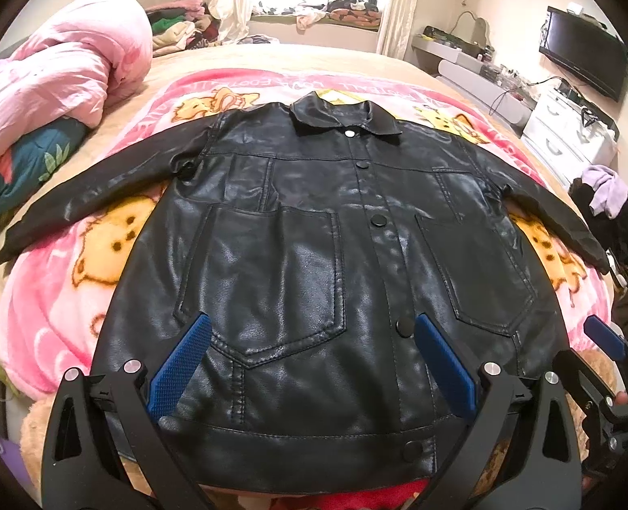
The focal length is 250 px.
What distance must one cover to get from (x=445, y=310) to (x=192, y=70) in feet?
3.726

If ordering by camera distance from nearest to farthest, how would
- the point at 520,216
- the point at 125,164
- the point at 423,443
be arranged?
the point at 423,443 → the point at 125,164 → the point at 520,216

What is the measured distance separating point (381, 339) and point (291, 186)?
0.627ft

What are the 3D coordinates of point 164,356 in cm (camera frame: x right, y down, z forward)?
(-5.4, 3.7, 7.3)

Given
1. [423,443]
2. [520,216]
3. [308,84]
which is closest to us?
[423,443]

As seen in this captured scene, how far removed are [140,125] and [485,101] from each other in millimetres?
2059

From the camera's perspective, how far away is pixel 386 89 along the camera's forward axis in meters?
0.601

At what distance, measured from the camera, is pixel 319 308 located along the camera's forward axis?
0.178 meters

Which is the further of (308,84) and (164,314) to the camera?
(308,84)

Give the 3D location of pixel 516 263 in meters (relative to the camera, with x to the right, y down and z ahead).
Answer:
(0.244, 0.013, 0.227)

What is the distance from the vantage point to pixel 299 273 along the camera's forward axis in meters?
0.193

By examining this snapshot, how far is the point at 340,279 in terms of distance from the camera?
0.195m

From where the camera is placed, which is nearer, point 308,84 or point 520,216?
point 520,216

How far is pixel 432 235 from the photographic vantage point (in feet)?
0.800

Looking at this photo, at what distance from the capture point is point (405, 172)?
32.2 cm

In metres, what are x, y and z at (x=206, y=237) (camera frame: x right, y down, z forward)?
(-0.094, -0.015, 0.203)

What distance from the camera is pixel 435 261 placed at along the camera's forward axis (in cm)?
22.0

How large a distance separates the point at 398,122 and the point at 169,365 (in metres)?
0.503

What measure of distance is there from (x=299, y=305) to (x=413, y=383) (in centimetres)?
10.2

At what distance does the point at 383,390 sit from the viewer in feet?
0.480

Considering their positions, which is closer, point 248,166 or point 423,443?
point 423,443

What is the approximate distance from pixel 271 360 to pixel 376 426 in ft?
0.272

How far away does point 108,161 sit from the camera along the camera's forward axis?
0.278 m
